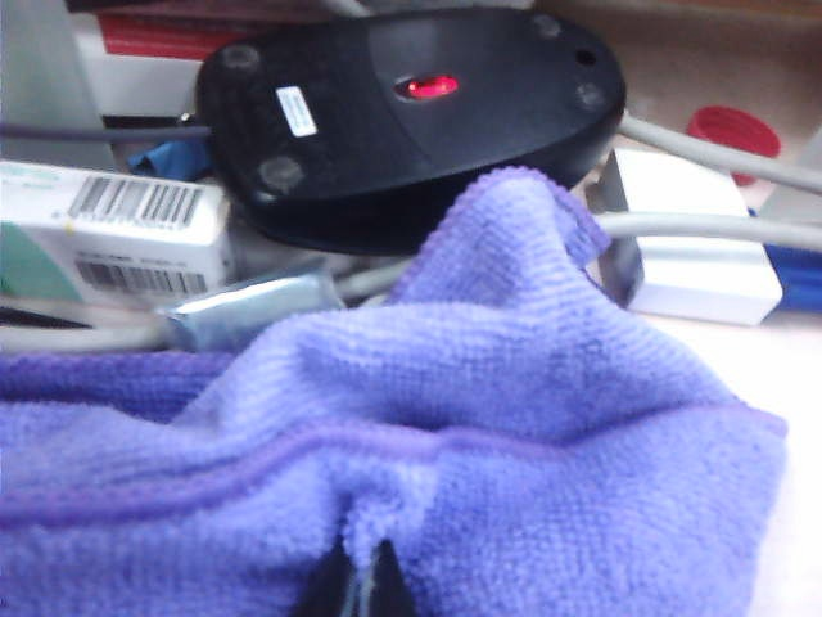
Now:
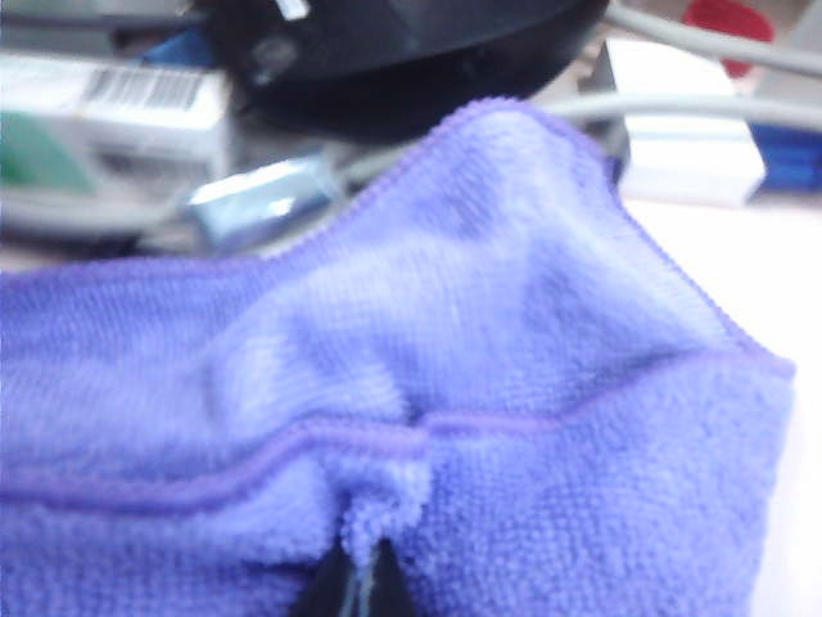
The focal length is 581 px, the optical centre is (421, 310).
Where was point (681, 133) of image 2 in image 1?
[694, 252]
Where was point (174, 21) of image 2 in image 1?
[173, 132]
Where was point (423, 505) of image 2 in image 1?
moved
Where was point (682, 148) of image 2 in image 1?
[696, 268]
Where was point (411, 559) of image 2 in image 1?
moved
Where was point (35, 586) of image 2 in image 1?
out of view
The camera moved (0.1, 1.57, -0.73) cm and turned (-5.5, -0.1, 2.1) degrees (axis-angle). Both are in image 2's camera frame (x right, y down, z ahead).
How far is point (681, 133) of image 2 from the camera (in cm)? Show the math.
Match in image 1: (694, 252)
Lens distortion: small
Without the rotation = (694, 252) rotated by (5.5, 0.1, -2.1) degrees = (696, 185)
Parallax in y = 185 − 133 = 52 px
Pixels from centre = 185 − 310 = -125 px
Depth = (focal length × move down − pixels from centre × move ahead) / parallax = (581 × 1.57 − (-125) × (-0.73)) / 52 = (912.17 − 91.25) / 52 = 820.92 / 52 = 15.8 cm
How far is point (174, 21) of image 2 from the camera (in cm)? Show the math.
Match in image 1: (173, 132)
Lens distortion: small
Without the rotation = (173, 132) rotated by (5.5, 0.1, -2.1) degrees = (158, 79)
Parallax in y = 79 − 21 = 58 px
Pixels from centre = 79 − 310 = -231 px
Depth = (focal length × move down − pixels from centre × move ahead) / parallax = (581 × 1.57 − (-231) × (-0.73)) / 58 = (912.17 − 168.63) / 58 = 743.54 / 58 = 12.8 cm
